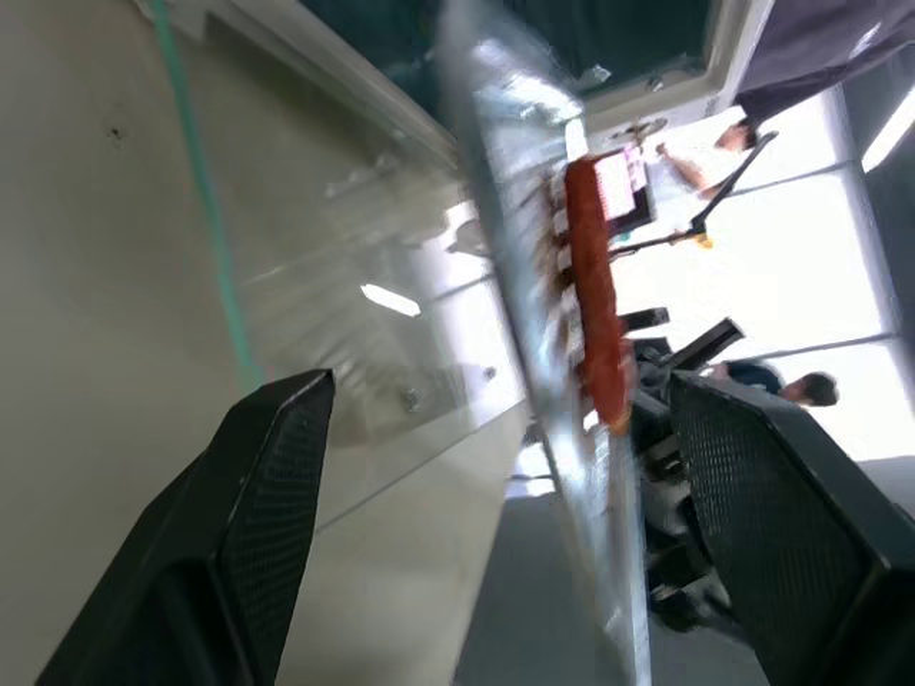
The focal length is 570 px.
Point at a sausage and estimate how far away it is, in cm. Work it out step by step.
Pixel: (608, 379)
Opposite edges: (582, 158), (613, 433)
Apparent span = √((613 - 582)² + (433 - 158)²) = 277 px
True span ≈ 9.2 cm
Depth = focal length × true span / apparent span = 570 × 9.2 / 277 = 18.9 cm
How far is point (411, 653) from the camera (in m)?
0.24
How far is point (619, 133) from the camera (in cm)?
34.7
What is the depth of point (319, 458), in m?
0.09
